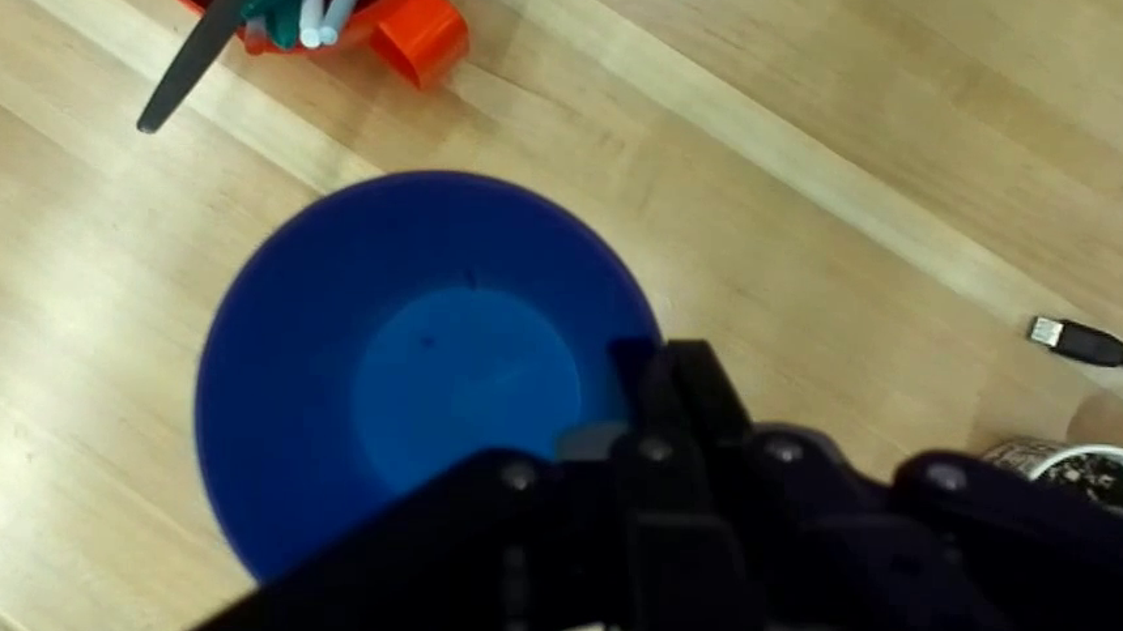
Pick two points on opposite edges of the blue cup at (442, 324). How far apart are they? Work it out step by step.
Physical size ≈ 7.9 cm
Edge pixels: (195, 432), (612, 252)
Apparent size = √((612 − 195)² + (432 − 252)²) = 454 px
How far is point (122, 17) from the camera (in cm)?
48.8
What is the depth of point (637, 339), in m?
0.165
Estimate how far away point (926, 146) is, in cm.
47.3
